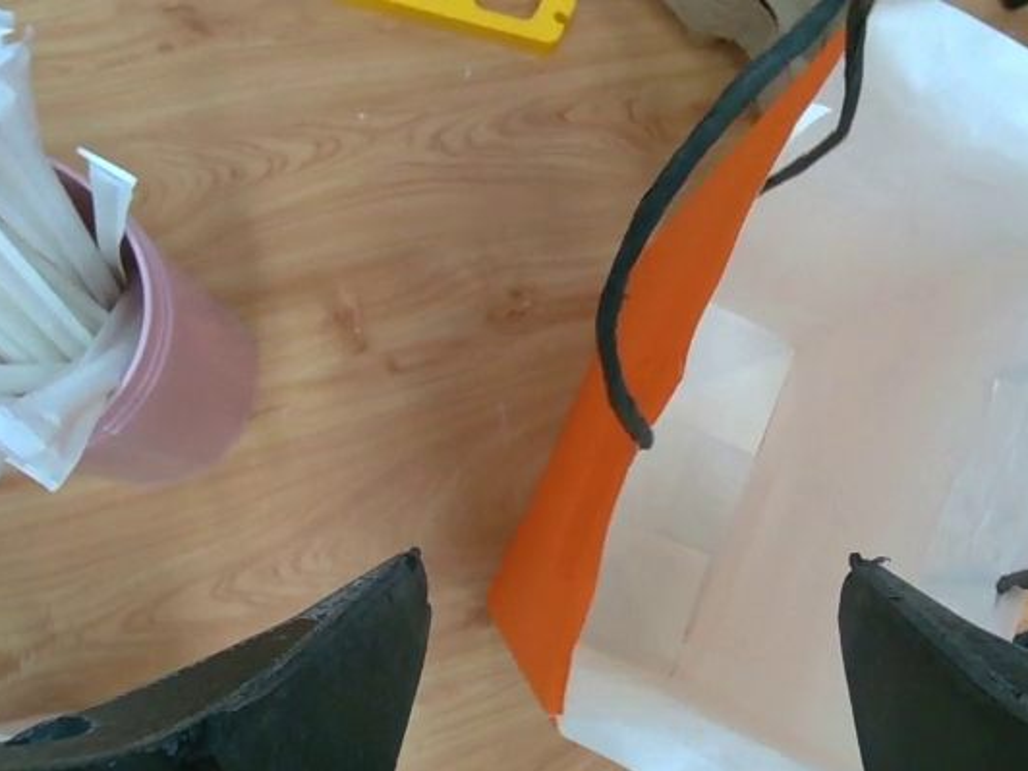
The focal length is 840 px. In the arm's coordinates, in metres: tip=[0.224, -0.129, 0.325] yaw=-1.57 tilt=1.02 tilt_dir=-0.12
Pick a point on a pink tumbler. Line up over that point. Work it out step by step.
Pink tumbler: at (178, 406)
Where the gripper would land: (512, 569)
Offset right in the picture ~ -0.141 m
Offset up in the picture ~ 0.061 m
Picture right, in the arm's axes = (cos(yaw), sin(yaw)) = (cos(-1.57), sin(-1.57)) = (0.001, -1.000)
Picture up, in the arm's axes = (-sin(yaw), cos(yaw)) = (1.000, 0.001)
Move = offset right * picture right + offset up * picture up = -0.141 * (0.001, -1.000) + 0.061 * (1.000, 0.001) = (0.061, 0.141) m
Goal = tip + move = (0.224, -0.129) + (0.061, 0.141) = (0.285, 0.012) m
Distance to move = sqrt(0.061**2 + 0.141**2) = 0.154 m
Lined up before moving (within 0.02 m)? 0.154 >= 0.02, so no
